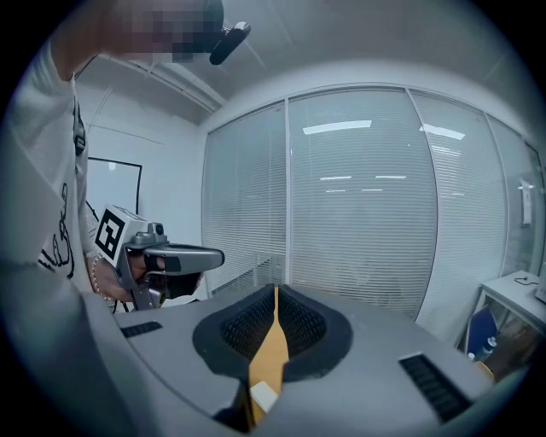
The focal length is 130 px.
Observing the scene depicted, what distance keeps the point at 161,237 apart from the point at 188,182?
1.842 metres

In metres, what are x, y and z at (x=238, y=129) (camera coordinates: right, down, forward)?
(-0.417, -1.048, 1.299)

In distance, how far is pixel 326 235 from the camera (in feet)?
2.964

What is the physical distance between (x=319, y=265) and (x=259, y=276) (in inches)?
22.30

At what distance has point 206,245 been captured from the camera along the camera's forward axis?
4.881 feet

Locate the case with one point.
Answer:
(263, 396)

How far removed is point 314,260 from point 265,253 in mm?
426

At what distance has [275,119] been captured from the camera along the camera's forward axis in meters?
1.097

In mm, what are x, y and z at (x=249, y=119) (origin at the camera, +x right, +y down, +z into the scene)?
(-279, -1124, 1236)

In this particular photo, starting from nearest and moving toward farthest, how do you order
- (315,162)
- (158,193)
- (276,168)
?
(315,162) → (276,168) → (158,193)

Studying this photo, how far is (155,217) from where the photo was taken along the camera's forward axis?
122.3 centimetres

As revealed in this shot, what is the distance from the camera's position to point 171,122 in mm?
1274

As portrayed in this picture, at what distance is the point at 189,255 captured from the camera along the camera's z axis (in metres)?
0.141

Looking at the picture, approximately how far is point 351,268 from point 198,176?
1.988 m

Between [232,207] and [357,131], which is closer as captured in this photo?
[357,131]

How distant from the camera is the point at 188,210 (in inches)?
61.86

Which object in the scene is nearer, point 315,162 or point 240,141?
point 315,162

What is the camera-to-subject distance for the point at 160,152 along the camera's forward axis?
1220 mm
